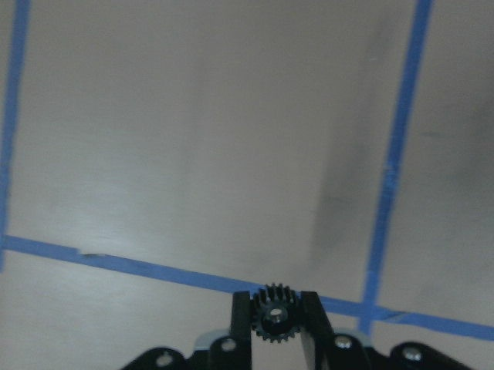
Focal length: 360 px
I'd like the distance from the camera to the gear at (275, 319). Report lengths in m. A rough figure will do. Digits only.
0.14
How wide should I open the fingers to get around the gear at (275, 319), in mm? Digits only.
17
